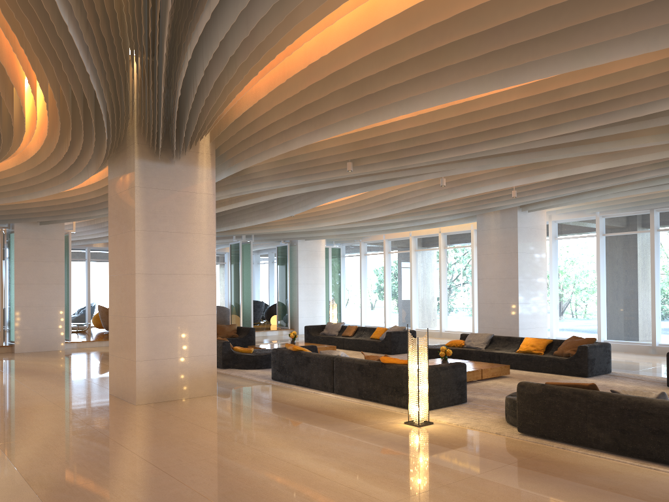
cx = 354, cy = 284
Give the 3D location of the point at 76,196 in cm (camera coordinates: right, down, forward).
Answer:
(-649, -206, 1354)

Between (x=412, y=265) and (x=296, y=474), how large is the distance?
51.5 feet

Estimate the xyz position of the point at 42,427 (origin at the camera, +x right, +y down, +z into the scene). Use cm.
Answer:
(-374, 171, 693)

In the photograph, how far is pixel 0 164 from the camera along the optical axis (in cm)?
1094

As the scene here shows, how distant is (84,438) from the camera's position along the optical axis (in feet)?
20.9

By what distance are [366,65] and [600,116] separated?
2907mm

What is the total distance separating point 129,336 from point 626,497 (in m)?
6.76

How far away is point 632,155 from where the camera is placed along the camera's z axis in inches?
344

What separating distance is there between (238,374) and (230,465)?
19.2ft

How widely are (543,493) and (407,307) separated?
53.7ft

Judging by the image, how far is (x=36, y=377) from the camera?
1111 cm

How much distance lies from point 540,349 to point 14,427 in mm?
8964

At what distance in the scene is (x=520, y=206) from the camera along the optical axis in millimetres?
14139

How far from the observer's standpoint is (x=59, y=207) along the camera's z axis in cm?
1427

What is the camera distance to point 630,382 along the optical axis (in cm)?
974

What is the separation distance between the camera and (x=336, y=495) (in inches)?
179

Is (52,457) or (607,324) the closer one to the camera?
(52,457)

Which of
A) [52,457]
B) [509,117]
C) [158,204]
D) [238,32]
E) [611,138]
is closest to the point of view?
[238,32]

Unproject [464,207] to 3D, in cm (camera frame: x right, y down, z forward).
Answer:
(265, -186, 1401)

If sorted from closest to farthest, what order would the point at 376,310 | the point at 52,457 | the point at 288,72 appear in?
the point at 52,457 → the point at 288,72 → the point at 376,310

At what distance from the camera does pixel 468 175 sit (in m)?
11.0

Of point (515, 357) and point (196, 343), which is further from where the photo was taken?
point (515, 357)

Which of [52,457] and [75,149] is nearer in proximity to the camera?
[52,457]
